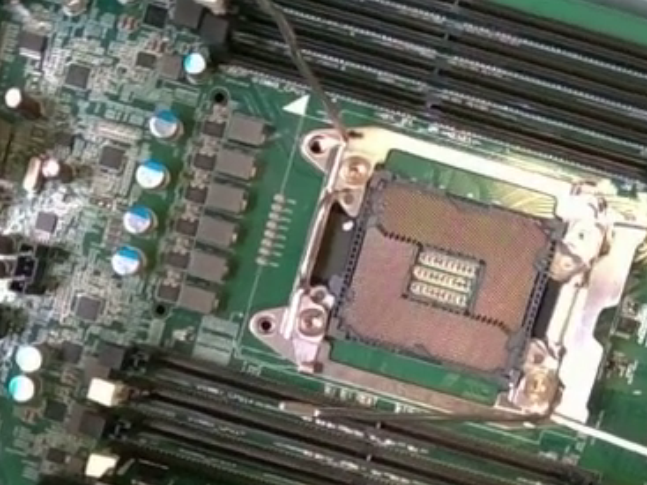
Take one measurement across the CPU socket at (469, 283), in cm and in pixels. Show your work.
Physical span: about 8.6 cm
Opposite edges: (307, 240), (597, 317)
Apparent span = sqrt((597 - 307)^2 + (317 - 240)^2) = 300 px
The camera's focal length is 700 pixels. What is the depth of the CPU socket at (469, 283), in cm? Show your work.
Distance from the camera = focal length * physical span / apparent span = 700 * 8.6 / 300 = 20.1 cm
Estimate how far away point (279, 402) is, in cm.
21.1
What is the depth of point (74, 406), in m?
0.211
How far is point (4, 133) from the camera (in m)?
0.208
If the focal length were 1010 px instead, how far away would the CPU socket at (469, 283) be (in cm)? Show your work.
Distance from the camera = focal length * physical span / apparent span = 1010 * 8.6 / 300 = 29.0 cm
